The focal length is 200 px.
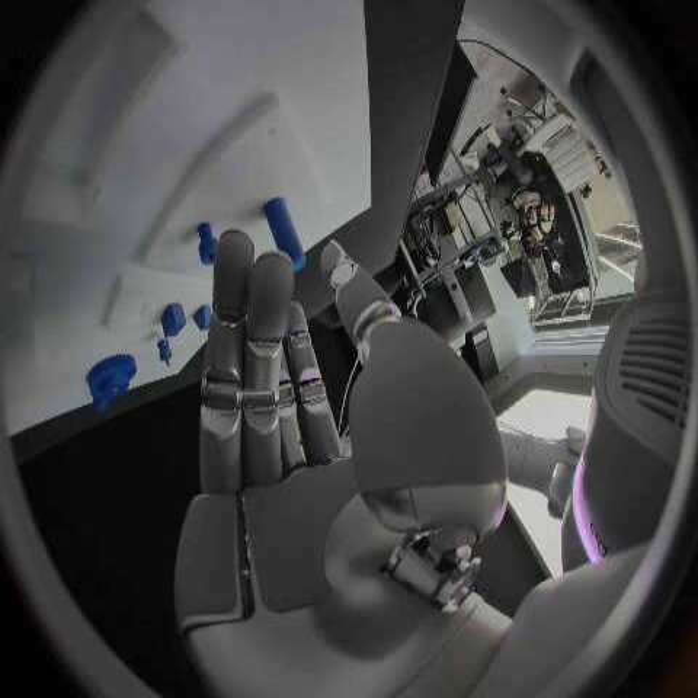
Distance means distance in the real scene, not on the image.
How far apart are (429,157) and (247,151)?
949mm

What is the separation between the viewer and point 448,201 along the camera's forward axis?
98.4 cm

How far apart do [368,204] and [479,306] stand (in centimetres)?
120.5

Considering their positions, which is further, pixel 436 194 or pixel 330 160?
pixel 436 194

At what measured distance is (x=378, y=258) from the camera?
44.7cm

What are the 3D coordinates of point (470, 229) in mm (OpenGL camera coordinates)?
(1873, 1412, -2322)

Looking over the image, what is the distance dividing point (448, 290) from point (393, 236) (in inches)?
35.74

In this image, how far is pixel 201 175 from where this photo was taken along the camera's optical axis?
0.069m

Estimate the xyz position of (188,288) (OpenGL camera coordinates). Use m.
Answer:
(-0.138, 0.042, -0.138)

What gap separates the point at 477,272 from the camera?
106.2 cm

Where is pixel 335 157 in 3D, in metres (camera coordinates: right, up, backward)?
(-0.006, 0.112, -0.117)

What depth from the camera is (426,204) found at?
0.953 m

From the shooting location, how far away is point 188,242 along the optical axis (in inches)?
3.90

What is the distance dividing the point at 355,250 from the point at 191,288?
0.263m

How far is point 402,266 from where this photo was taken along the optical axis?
128.3 centimetres

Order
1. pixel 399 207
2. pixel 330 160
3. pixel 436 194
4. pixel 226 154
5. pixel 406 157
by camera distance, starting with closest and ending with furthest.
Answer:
pixel 226 154, pixel 330 160, pixel 406 157, pixel 399 207, pixel 436 194

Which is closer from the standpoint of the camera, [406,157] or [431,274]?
[406,157]

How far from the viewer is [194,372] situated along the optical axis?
361 millimetres

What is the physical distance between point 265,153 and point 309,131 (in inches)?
1.10

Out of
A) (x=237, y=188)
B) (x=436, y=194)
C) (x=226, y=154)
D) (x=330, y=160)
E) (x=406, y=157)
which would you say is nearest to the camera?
(x=226, y=154)

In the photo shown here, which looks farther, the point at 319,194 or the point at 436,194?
the point at 436,194

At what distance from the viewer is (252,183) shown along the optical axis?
9.7cm

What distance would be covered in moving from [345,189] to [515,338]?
3.882 meters
